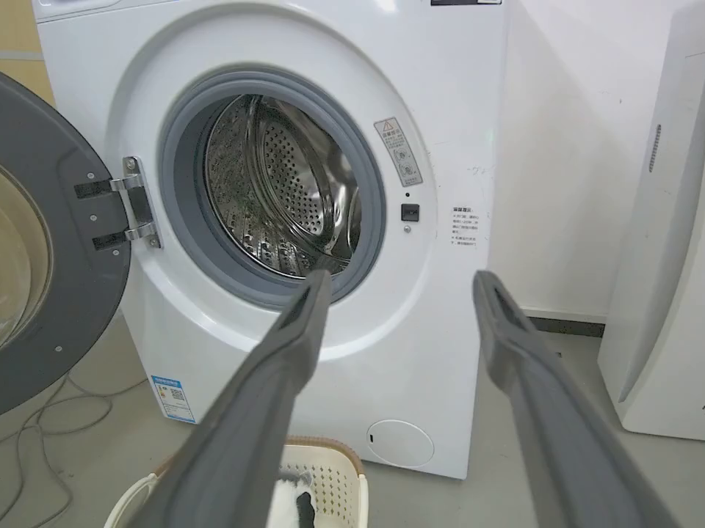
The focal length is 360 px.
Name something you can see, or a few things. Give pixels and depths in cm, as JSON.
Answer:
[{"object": "cream basket", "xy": [338, 469], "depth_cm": 53.7}, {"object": "washing machine", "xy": [396, 352], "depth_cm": 51.4}]

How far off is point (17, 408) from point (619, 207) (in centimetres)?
147.0

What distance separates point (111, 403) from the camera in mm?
884

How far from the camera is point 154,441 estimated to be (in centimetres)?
76.8

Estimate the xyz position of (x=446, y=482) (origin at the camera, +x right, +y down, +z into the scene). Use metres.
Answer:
(0.163, 0.383, 0.613)

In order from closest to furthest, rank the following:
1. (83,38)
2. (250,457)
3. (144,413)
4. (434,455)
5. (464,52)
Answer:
1. (250,457)
2. (464,52)
3. (83,38)
4. (434,455)
5. (144,413)

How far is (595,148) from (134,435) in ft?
3.792

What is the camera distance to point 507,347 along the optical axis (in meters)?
0.079

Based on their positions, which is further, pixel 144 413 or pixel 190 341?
pixel 144 413

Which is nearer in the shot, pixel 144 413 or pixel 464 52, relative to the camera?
pixel 464 52

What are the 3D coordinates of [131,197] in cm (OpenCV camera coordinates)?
(-31.8, -9.7, 55.7)

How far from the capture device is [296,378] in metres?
0.089

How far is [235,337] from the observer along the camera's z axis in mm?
620

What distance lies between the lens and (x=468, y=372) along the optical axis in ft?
1.597

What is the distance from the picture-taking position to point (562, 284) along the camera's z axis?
877mm

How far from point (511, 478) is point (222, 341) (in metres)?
0.550

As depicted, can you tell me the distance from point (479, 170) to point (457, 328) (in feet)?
0.681

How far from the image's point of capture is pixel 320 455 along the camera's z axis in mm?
545
